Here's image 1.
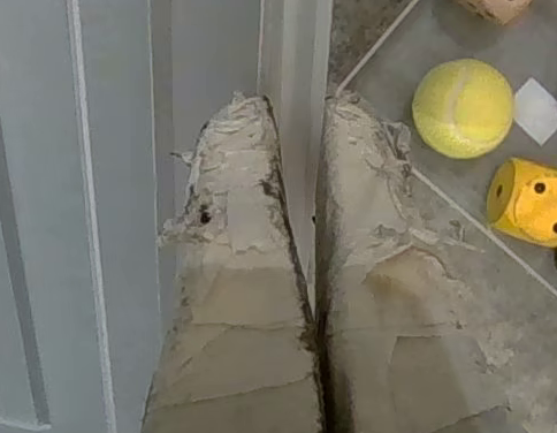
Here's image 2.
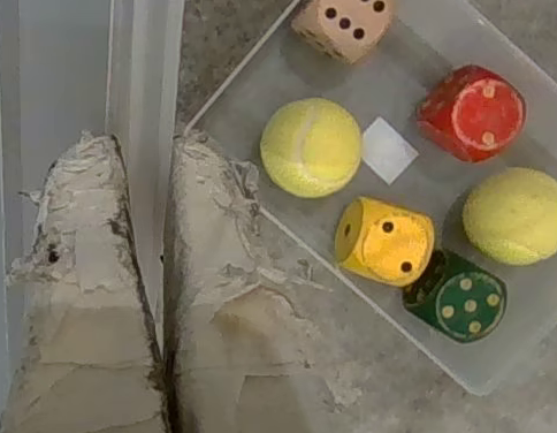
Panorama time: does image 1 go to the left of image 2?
yes
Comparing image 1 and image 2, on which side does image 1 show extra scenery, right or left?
left
